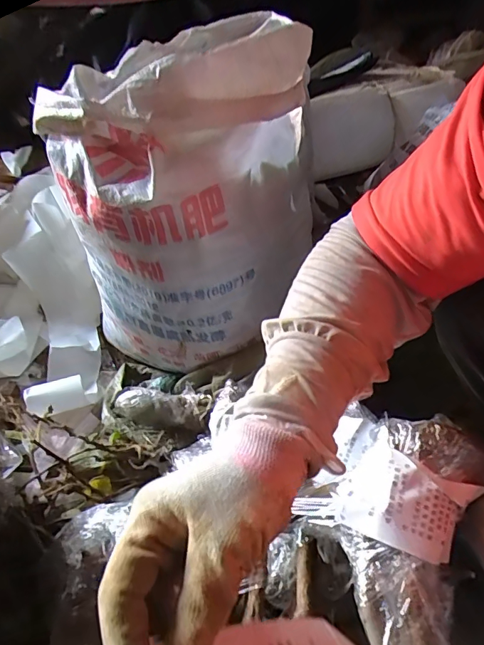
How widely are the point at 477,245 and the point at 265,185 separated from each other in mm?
243

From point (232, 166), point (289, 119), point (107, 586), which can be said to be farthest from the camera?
point (289, 119)

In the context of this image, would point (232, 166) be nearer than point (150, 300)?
Yes

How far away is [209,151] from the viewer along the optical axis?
0.405m

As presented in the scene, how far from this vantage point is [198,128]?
1.279 ft

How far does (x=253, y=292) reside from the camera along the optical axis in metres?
0.508

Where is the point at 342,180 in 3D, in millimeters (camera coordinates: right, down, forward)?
(246, -348, 1062)

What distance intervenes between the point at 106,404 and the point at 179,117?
0.397m

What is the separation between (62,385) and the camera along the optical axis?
0.627m

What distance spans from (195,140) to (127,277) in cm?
17.2

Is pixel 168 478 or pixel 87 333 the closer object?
pixel 168 478

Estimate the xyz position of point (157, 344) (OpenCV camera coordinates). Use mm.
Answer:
(-109, 28, 567)

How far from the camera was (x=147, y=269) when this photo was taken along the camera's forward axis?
463 mm

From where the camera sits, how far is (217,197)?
1.363ft

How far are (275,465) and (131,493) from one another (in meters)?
0.380

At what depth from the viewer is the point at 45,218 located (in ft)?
2.307

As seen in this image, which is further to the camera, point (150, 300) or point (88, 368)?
point (88, 368)

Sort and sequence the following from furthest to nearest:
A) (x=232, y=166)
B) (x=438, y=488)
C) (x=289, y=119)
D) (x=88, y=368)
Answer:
(x=88, y=368) → (x=289, y=119) → (x=232, y=166) → (x=438, y=488)

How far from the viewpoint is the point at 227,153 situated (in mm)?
410

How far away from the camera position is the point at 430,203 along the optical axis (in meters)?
0.274

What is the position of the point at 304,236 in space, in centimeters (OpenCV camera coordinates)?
(7.8, -10.7, 54.3)

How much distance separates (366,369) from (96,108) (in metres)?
0.308

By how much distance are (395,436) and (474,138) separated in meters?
0.237
